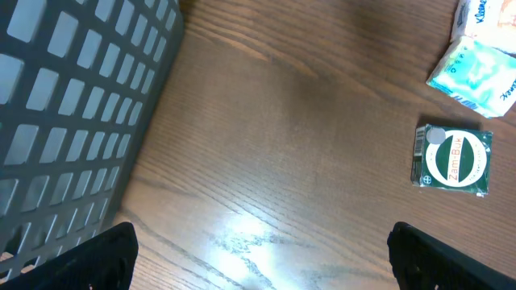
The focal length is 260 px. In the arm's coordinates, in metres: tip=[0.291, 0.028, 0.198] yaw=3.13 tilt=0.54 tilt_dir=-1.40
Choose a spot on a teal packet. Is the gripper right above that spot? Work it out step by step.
Teal packet: pixel (473, 75)
Going straight down, the gripper lands at: (277, 189)
Error right in the image ≈ 0.194 m
Error up in the image ≈ 0.118 m
Image right, in the arm's axes = (cos(yaw), sin(yaw)) = (cos(3.13), sin(3.13)) = (-1.000, 0.012)
Image up, in the arm's axes = (-sin(yaw), cos(yaw)) = (-0.012, -1.000)
Move = error right · image right + error up · image up = 0.194 · (-1.000, 0.012) + 0.118 · (-0.012, -1.000) = (-0.195, -0.116) m
New position = tip + move = (0.291, 0.028) + (-0.195, -0.116) = (0.096, -0.088) m
Length of the move = √((-0.195)² + (-0.116)²) = 0.227 m
Lined up (within 0.02 m)? 0.227 ≥ 0.02, so no
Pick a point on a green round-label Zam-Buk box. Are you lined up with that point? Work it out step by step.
Green round-label Zam-Buk box: pixel (452, 149)
Going straight down, the gripper lands at: (277, 189)
Error right in the image ≈ 0.174 m
Error up in the image ≈ 0.045 m
Image right, in the arm's axes = (cos(yaw), sin(yaw)) = (cos(3.13), sin(3.13)) = (-1.000, 0.012)
Image up, in the arm's axes = (-sin(yaw), cos(yaw)) = (-0.012, -1.000)
Move = error right · image right + error up · image up = 0.174 · (-1.000, 0.012) + 0.045 · (-0.012, -1.000) = (-0.175, -0.043) m
New position = tip + move = (0.291, 0.028) + (-0.175, -0.043) = (0.116, -0.015) m
Length of the move = √((-0.175)² + (-0.043)²) = 0.180 m
Lined up (within 0.02 m)? 0.180 ≥ 0.02, so no
